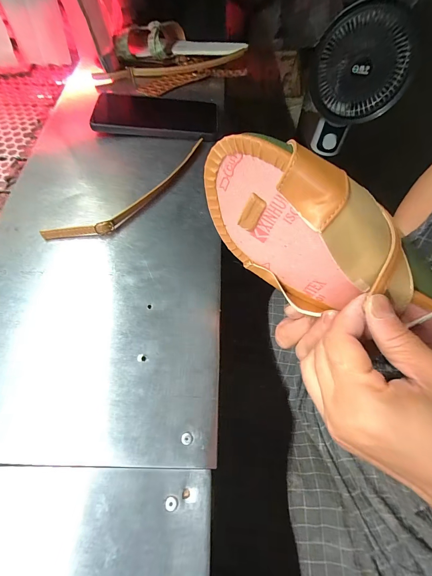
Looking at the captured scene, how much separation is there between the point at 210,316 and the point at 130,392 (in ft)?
0.291

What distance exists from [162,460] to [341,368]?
0.454 ft

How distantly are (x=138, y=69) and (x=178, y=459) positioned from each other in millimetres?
523

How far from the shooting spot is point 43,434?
8.10 inches

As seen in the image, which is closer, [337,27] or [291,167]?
[291,167]

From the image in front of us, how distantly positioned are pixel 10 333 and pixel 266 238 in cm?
22.3

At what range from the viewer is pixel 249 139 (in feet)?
0.520

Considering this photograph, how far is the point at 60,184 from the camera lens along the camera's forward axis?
13.03 inches

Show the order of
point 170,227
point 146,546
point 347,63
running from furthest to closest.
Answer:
point 347,63 > point 170,227 > point 146,546

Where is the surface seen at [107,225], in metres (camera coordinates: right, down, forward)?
(-0.109, -0.063, 0.285)

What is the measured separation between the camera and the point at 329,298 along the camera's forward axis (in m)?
0.211

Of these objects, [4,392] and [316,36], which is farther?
[316,36]

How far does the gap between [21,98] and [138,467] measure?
576 millimetres

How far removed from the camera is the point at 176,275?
0.272 m

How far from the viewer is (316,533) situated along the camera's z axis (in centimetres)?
28.4

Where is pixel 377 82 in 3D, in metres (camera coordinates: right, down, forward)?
(0.391, -0.498, 0.691)

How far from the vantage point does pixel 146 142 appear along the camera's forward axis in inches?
14.32

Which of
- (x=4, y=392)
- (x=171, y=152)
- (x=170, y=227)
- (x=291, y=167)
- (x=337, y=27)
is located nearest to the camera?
(x=291, y=167)

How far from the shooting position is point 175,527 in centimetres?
18.3

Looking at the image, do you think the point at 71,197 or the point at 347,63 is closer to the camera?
the point at 71,197

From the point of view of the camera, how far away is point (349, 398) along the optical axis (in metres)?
0.137

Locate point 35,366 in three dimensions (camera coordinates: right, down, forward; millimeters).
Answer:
(-145, 63, 228)

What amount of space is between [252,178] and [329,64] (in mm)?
766
